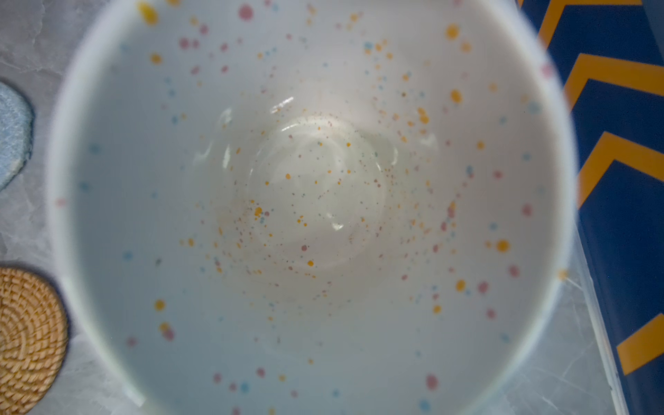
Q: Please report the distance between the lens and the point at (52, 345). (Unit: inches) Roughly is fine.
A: 7 in
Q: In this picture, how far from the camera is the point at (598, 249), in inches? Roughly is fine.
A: 10 in
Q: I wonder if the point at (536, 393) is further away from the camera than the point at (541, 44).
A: no
